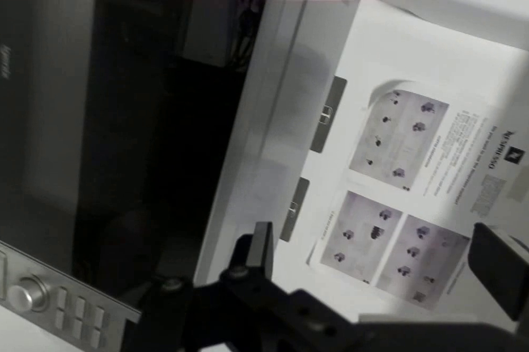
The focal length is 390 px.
<question>How wide is the round knob near x=26, y=295 from the gripper's point of view?</question>
<answer>~3.7 centimetres</answer>
